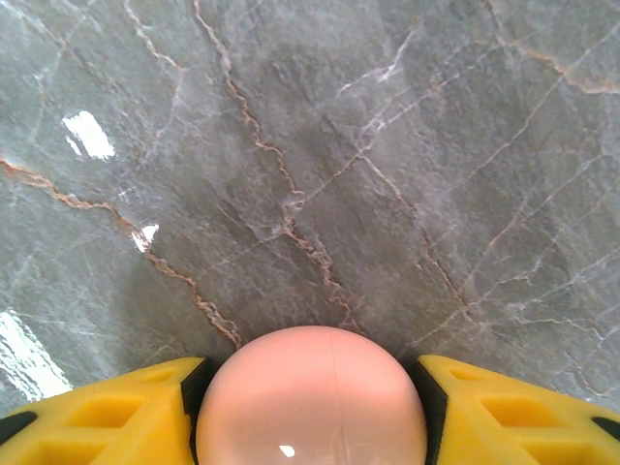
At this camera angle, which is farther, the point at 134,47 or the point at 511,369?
the point at 511,369

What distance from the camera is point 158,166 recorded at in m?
0.076

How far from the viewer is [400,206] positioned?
8.0 cm

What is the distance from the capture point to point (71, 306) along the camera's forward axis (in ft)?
0.279

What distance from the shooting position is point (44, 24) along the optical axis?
0.224 feet

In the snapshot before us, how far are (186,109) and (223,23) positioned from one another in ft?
0.056

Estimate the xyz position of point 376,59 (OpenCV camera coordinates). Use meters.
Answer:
(0.013, -0.033, 0.072)

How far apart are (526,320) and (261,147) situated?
73mm

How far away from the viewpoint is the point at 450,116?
0.075 meters

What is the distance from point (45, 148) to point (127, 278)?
0.031 m

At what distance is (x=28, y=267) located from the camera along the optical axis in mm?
82

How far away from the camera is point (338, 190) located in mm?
79

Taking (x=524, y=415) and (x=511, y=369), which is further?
(x=511, y=369)

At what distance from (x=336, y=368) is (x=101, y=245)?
55mm

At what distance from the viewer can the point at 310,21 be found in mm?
69

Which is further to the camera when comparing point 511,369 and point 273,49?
point 511,369

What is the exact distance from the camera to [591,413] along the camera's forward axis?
0.062 meters

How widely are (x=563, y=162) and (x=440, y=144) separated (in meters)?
0.027

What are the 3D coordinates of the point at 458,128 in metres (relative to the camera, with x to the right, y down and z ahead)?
(0.031, -0.021, 0.076)

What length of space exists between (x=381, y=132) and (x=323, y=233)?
2.4 centimetres

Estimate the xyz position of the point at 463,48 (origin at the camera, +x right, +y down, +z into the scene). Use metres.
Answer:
(0.030, -0.035, 0.072)
